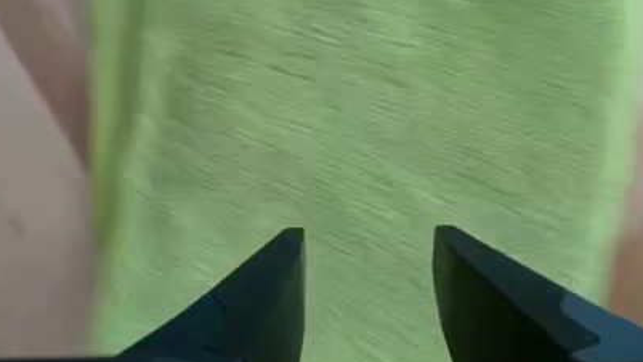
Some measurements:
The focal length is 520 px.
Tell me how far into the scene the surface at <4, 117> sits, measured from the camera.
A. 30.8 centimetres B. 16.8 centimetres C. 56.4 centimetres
B
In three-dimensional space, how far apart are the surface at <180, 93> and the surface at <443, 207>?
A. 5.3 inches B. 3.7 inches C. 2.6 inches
B
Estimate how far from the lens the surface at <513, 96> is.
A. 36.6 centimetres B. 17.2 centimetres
B
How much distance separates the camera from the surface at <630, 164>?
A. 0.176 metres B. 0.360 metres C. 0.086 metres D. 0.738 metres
A
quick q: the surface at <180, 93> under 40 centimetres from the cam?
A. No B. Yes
B
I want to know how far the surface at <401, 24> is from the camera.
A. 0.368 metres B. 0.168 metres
B
